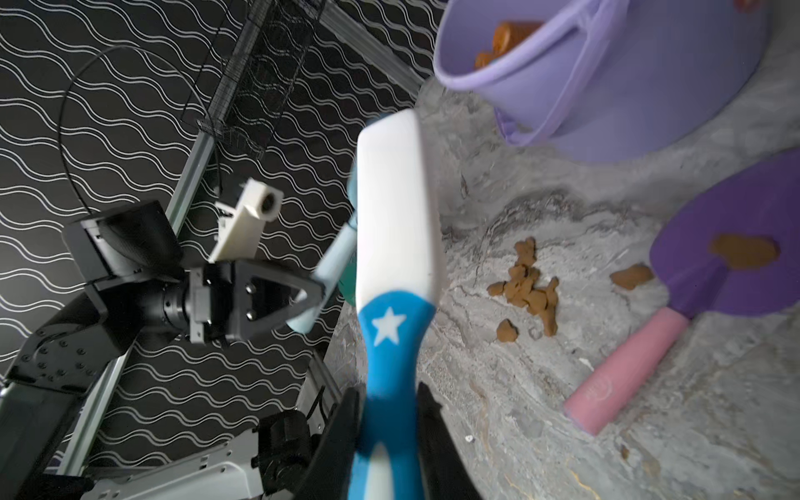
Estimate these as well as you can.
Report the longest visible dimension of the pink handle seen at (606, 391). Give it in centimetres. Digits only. 10.3
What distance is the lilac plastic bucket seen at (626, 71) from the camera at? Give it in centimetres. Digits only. 18.2
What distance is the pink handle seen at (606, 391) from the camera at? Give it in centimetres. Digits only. 20.0
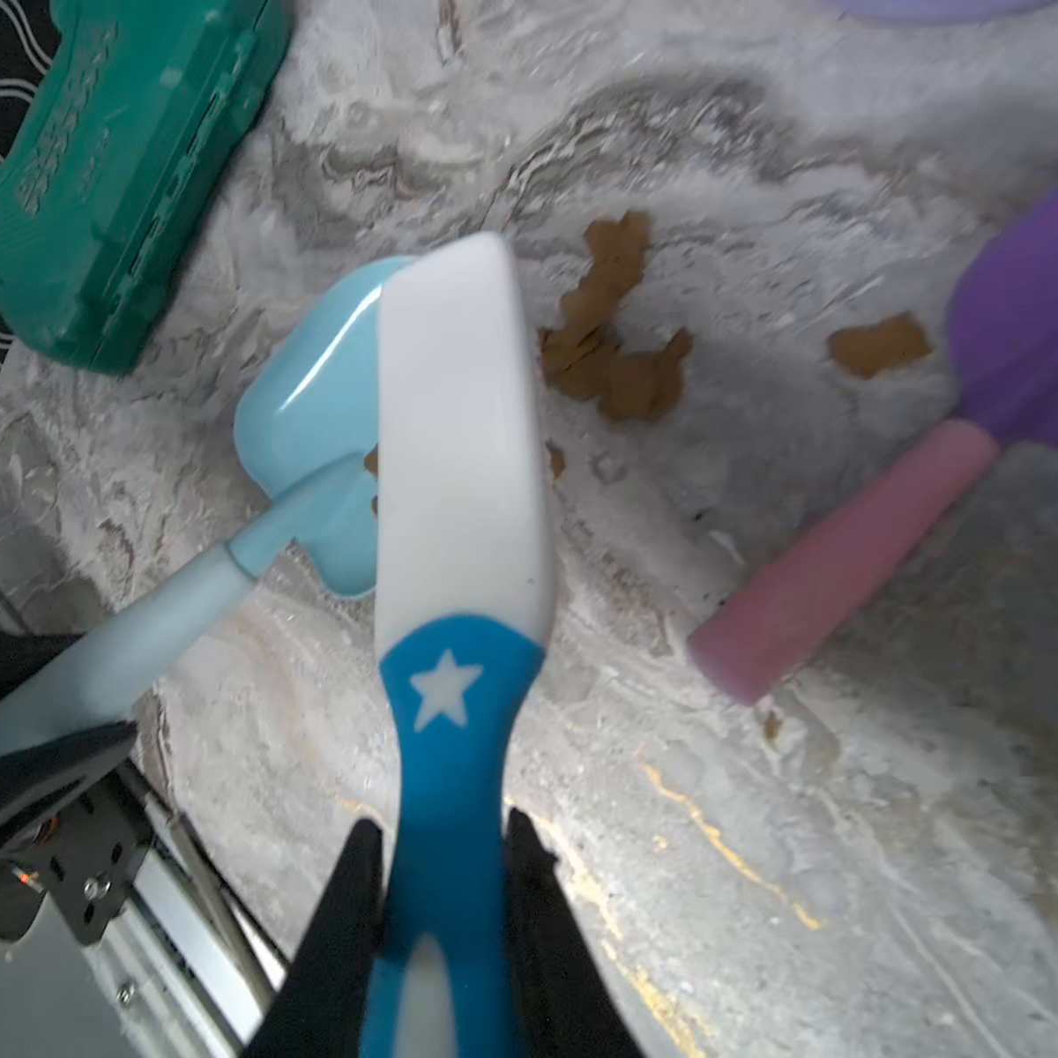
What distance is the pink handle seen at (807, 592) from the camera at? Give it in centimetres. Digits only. 17.3
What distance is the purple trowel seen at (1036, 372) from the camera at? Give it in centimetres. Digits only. 17.7
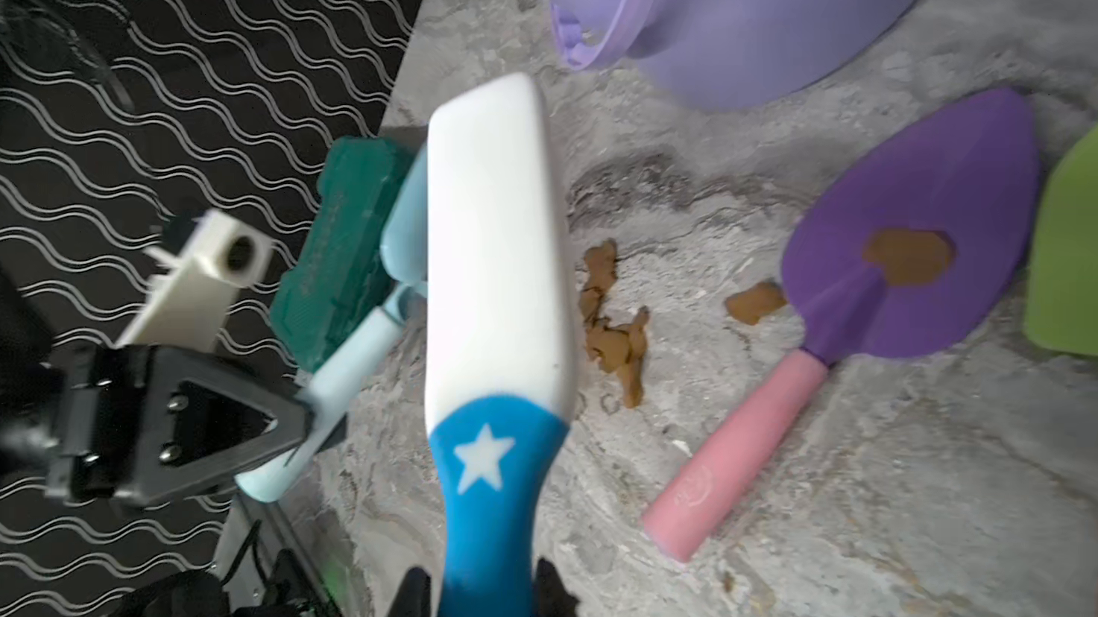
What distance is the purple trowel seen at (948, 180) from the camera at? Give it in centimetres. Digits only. 20.0
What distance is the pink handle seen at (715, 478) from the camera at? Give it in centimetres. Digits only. 21.6
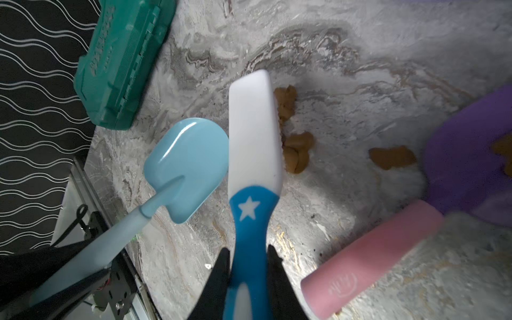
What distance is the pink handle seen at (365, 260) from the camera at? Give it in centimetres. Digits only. 12.0
